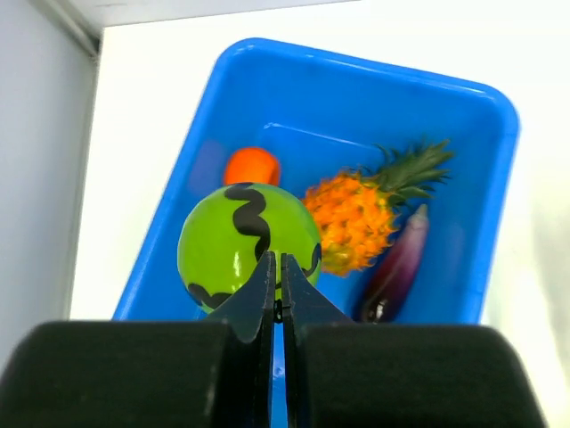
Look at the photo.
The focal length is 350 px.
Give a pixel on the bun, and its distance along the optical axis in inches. not in the image
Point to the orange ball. (251,166)
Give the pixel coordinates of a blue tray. (485,170)
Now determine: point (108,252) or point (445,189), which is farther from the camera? point (108,252)
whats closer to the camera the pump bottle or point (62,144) pump bottle not visible
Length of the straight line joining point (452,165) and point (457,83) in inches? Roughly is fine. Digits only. 3
